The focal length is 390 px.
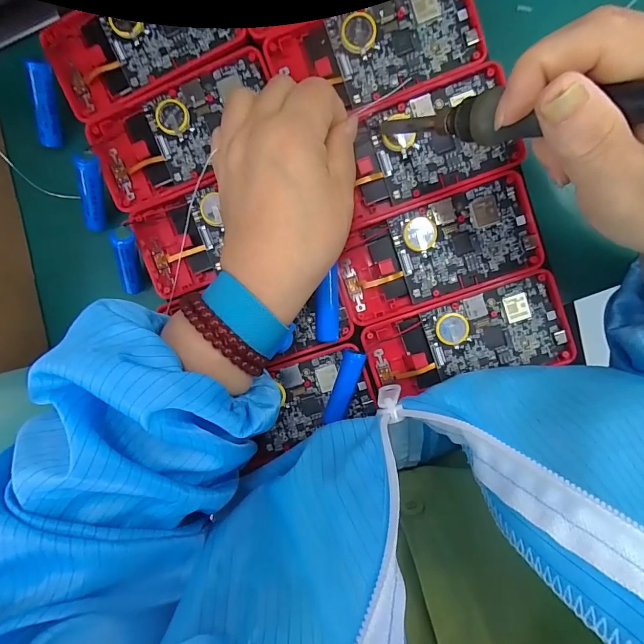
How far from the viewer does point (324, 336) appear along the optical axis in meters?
0.247

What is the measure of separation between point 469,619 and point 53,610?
6.75 inches

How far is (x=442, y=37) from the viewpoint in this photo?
234 mm

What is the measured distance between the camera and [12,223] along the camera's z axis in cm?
27.6

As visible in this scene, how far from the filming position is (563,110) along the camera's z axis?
131 mm

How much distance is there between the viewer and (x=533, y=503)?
0.122 meters

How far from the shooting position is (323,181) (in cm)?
19.5

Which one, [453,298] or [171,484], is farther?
[453,298]

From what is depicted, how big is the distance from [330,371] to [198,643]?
0.497ft

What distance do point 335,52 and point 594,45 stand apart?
153 mm

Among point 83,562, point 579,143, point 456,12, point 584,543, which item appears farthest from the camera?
point 456,12

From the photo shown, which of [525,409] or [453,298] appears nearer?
[525,409]

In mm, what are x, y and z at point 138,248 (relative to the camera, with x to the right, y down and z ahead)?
(-120, -48, 257)

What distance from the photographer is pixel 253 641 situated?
160 mm

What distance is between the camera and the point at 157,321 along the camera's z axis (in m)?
0.216

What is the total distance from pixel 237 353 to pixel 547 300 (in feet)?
0.628

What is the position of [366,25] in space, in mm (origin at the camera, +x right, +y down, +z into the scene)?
(26, -177, 233)

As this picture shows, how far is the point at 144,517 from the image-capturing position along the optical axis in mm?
193

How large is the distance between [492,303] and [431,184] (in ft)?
0.274

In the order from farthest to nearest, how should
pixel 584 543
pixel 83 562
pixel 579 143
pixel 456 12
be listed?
pixel 456 12 → pixel 83 562 → pixel 579 143 → pixel 584 543

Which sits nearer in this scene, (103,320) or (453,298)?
(103,320)

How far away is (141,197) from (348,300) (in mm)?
153

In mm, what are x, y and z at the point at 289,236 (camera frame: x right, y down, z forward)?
(-15, -41, 188)
